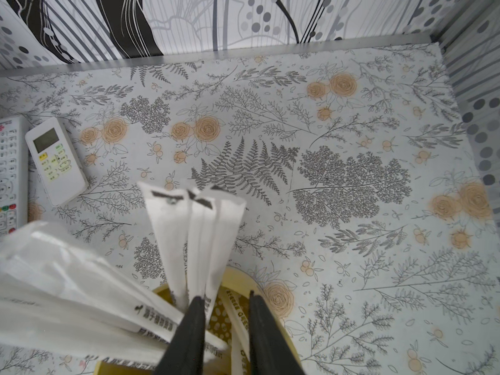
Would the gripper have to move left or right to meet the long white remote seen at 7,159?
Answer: left
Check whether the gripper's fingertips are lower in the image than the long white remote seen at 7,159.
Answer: yes
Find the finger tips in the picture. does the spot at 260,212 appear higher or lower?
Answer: higher
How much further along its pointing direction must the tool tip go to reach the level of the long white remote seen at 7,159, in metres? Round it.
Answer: 0.23
